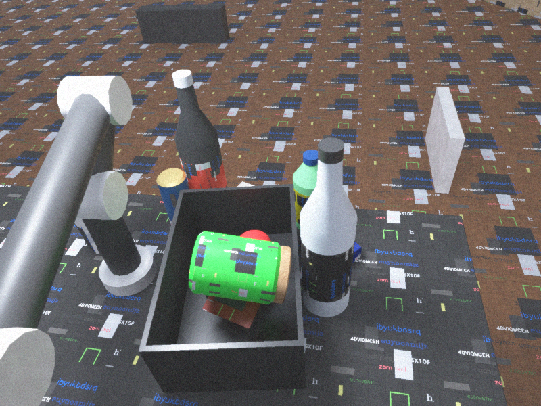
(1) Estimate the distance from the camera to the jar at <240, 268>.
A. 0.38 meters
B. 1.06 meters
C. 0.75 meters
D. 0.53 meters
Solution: D.
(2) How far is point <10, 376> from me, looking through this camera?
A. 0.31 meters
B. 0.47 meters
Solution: A.
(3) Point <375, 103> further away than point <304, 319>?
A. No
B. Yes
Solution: B.
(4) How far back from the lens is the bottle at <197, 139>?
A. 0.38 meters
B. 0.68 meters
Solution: B.
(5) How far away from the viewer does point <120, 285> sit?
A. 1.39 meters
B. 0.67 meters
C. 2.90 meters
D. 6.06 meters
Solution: B.
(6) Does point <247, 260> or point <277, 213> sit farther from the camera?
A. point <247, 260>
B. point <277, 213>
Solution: B.
